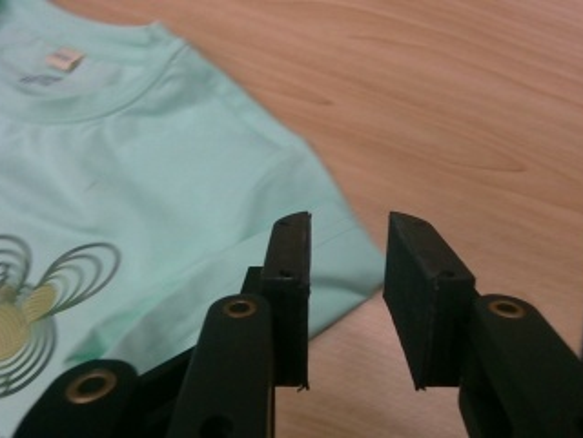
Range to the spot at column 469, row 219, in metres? 0.172 metres
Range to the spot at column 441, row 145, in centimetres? 18.6 centimetres
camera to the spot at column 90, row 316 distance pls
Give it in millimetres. 165 millimetres
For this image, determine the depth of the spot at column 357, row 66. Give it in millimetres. 206 millimetres
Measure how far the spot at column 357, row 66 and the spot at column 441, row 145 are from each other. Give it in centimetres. 6.1 centimetres
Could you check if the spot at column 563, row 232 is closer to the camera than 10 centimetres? Nope
